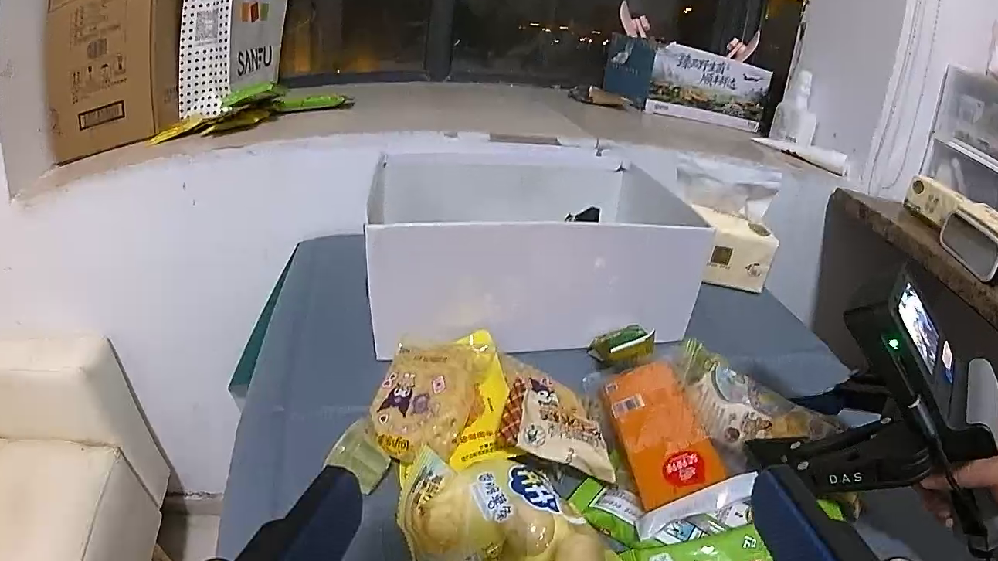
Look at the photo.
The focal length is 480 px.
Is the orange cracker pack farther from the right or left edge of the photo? left
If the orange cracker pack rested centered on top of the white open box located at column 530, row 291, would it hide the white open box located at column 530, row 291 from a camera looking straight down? no
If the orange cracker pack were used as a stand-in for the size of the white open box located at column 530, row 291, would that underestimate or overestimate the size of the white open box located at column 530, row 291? underestimate
